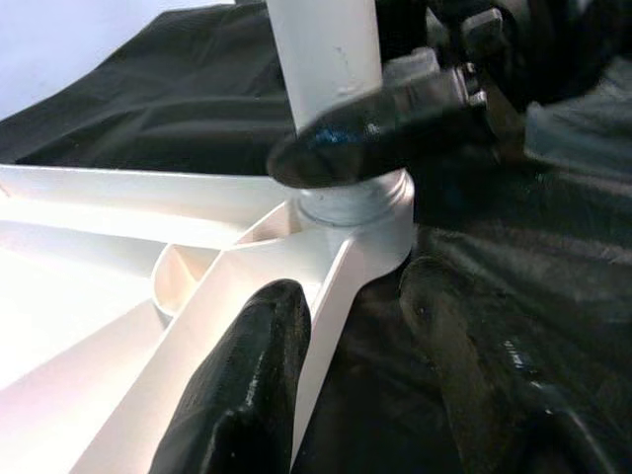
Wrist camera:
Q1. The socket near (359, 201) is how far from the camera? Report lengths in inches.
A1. The socket near (359, 201) is at a depth of 6.5 in.

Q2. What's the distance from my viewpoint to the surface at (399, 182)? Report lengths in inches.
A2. The depth of the surface at (399, 182) is 6.7 in.

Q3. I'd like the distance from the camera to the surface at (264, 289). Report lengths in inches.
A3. The z-distance from the camera to the surface at (264, 289) is 3.6 in.

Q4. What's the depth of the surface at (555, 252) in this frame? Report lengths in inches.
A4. The surface at (555, 252) is at a depth of 7.2 in.

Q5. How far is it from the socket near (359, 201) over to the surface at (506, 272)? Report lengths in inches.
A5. The surface at (506, 272) lies at a distance from the socket near (359, 201) of about 3.0 in.

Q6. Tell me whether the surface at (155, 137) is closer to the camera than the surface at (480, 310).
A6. no

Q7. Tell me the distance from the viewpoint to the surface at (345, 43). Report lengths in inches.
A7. The z-distance from the camera to the surface at (345, 43) is 5.1 in.

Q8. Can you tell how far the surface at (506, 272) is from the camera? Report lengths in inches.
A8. The surface at (506, 272) sits 7.1 in from the camera.

